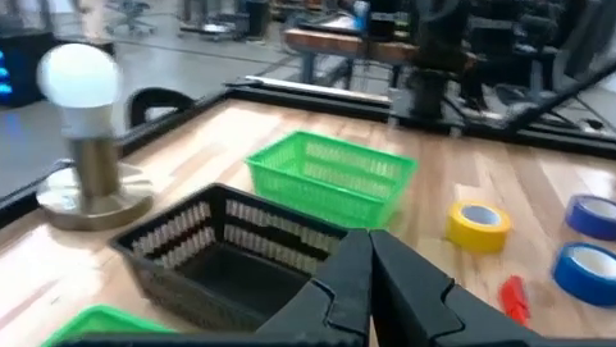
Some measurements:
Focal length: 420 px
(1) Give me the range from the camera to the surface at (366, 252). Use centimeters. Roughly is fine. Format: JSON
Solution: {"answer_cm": 9}
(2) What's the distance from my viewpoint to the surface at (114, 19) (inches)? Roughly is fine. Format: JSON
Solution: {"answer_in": 185}
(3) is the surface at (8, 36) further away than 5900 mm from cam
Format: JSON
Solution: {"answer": false}
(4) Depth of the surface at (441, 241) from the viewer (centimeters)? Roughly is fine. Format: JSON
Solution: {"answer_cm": 41}
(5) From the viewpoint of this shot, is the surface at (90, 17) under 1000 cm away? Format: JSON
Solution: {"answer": true}
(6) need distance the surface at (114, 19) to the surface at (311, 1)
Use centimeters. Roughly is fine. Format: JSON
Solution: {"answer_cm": 225}
